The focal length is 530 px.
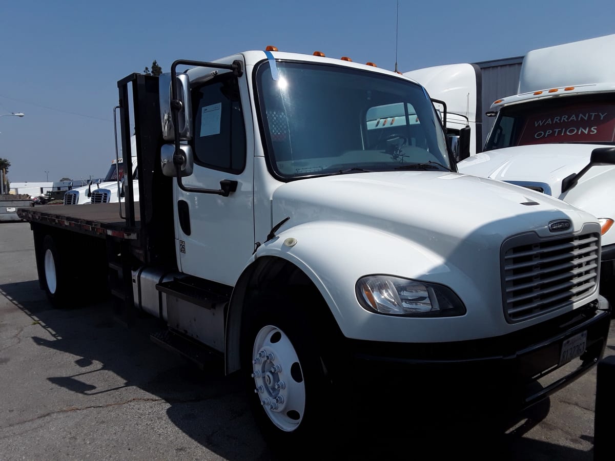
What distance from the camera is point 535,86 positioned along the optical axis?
7.67m

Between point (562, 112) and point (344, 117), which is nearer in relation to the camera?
point (344, 117)

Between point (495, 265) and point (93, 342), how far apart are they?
14.5 ft

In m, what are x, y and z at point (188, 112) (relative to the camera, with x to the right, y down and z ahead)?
(-0.70, -0.70, 3.12)

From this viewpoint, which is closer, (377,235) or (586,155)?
(377,235)

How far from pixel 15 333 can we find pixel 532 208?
5.51 meters

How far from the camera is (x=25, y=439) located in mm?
3412

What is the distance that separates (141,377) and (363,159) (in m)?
2.63

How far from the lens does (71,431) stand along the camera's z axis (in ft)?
11.5

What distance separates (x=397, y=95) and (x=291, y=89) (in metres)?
1.00

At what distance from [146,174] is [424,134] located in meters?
2.19

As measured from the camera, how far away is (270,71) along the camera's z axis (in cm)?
333

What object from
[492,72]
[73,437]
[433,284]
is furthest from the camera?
[492,72]

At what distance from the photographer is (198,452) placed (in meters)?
3.19

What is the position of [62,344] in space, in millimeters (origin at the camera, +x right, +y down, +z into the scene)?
(-2508, 1168, 5398)

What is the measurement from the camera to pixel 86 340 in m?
5.50

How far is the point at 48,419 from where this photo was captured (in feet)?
12.1

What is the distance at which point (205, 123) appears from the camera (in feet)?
12.4

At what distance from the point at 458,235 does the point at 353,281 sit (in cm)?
54

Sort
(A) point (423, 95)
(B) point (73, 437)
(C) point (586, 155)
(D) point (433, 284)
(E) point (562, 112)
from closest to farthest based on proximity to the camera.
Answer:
1. (D) point (433, 284)
2. (B) point (73, 437)
3. (A) point (423, 95)
4. (C) point (586, 155)
5. (E) point (562, 112)

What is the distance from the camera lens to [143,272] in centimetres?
464

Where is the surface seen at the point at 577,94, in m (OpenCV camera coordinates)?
(3.35, -1.69, 6.54)

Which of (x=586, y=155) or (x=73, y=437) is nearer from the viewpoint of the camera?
(x=73, y=437)
